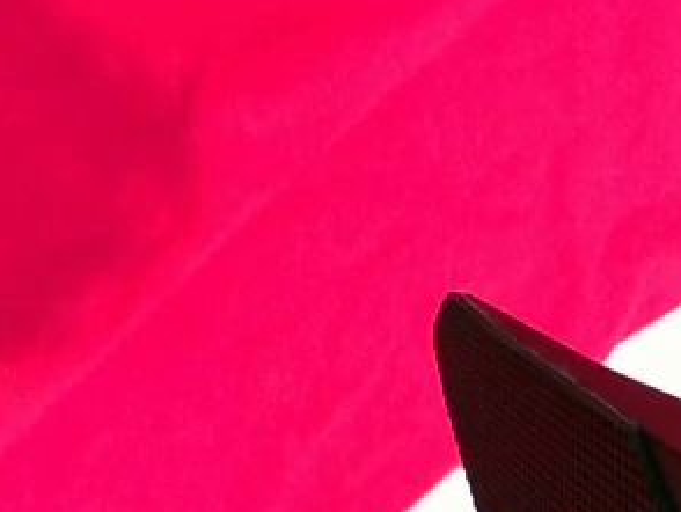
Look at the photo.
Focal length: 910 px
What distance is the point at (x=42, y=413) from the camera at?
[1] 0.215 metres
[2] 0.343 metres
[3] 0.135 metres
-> 1
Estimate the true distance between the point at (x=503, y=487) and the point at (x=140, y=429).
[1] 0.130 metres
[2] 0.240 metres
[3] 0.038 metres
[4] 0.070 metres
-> 1
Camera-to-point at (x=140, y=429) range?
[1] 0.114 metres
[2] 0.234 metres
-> 2
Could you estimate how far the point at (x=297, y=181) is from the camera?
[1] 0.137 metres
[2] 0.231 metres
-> 2
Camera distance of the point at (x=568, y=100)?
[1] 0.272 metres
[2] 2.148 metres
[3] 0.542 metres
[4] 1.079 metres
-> 1
